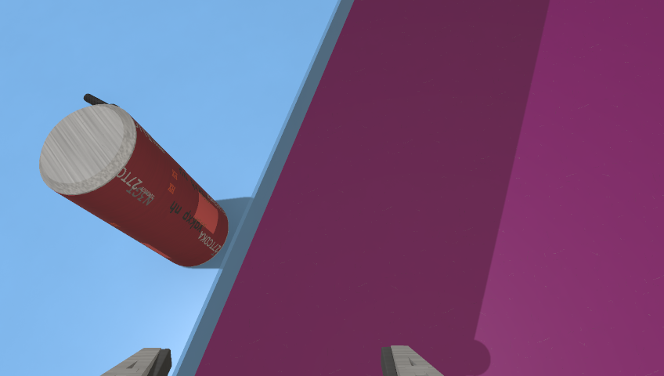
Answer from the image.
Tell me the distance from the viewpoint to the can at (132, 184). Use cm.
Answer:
24.1 centimetres.
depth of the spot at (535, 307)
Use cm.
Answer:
110.4 centimetres.
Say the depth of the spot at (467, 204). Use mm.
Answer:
1243 millimetres.
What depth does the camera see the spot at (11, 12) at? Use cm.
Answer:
51.5 centimetres.
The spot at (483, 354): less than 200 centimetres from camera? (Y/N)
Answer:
Y.
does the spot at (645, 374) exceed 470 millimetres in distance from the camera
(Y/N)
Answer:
Y.
